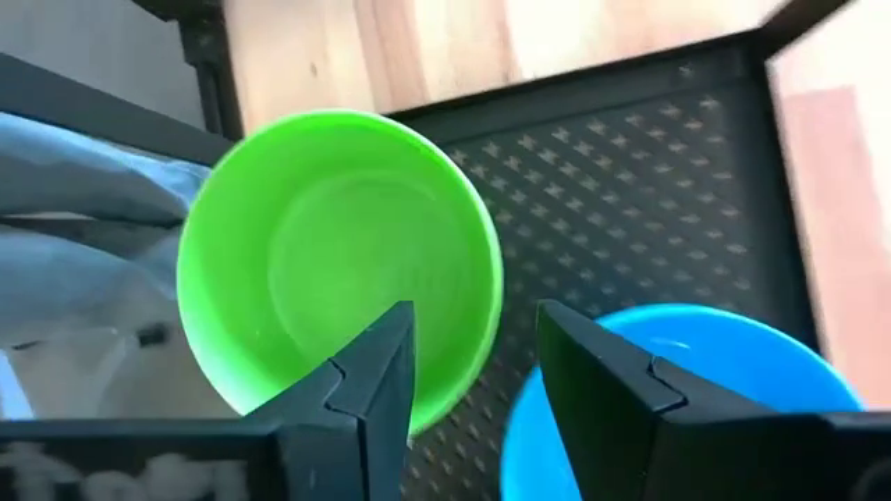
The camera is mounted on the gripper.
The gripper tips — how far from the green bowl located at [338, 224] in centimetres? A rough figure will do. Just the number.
12

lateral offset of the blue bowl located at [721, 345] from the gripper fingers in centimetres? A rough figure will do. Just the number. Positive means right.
+9

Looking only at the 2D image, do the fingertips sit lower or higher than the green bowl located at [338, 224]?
lower

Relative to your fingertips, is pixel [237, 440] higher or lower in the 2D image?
lower

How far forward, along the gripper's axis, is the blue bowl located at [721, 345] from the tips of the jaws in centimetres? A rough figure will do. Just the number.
4

